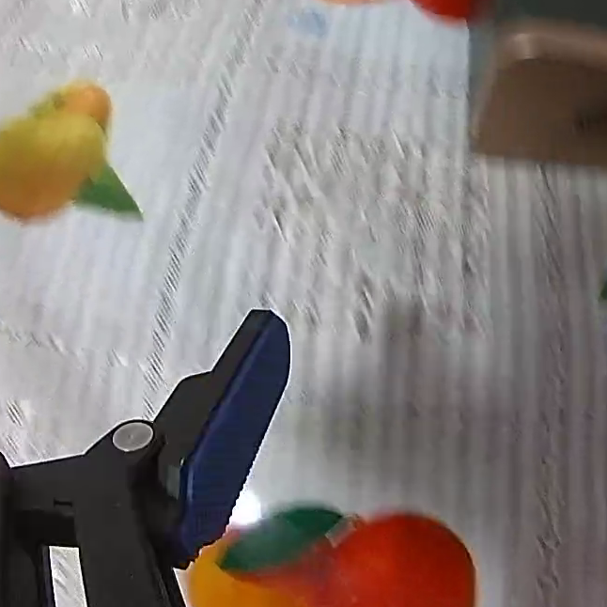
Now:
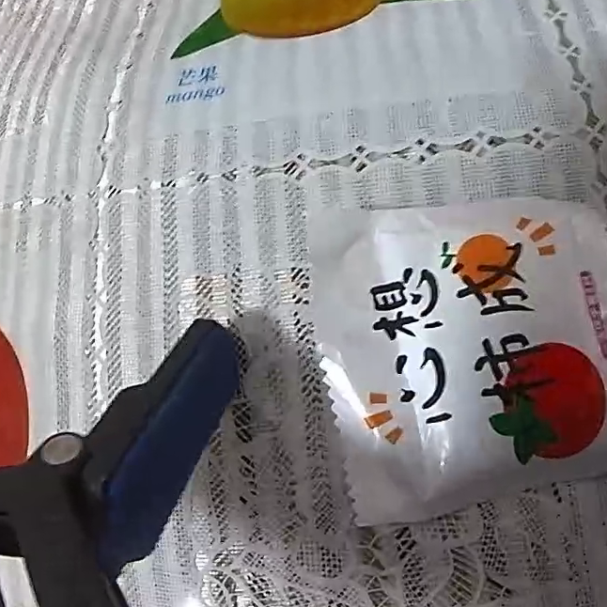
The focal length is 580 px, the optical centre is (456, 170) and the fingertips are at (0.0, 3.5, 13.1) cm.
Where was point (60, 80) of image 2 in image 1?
[478, 282]
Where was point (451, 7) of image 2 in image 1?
out of view
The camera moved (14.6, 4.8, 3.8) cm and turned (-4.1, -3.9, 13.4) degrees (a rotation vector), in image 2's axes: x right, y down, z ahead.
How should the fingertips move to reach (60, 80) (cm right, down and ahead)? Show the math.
Match in image 1: (478, 282)
Lens distortion: too large to triangulate
Depth by eye ≈ 14.5 cm
Right of the camera ≈ -12.1 cm
Down from the camera ≈ -2.8 cm
From the fingertips = (right, down, depth) - fingertips = (-12.1, -2.8, 14.5) - (0.0, 3.5, 13.1) = (-12.1, -6.3, 1.4) cm
Would closing now pinch that exact spot? no
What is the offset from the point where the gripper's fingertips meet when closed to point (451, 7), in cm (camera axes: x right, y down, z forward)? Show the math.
Match in image 1: out of view, so can't triangulate
Depth by eye ≈ 15.6 cm
Right of the camera = (x - centre x) * depth / focal length = (451 - 456) * 15.6 / 580 = -0.1 cm
Down from the camera = (y - centre y) * depth / focal length = (7 - 170) * 15.6 / 580 = -4.4 cm
From the fingertips = (right, down, depth) - fingertips = (-0.1, -4.4, 15.6) - (0.0, 3.5, 13.1) = (-0.1, -7.9, 2.5) cm
Would closing now pinch that exact spot? no
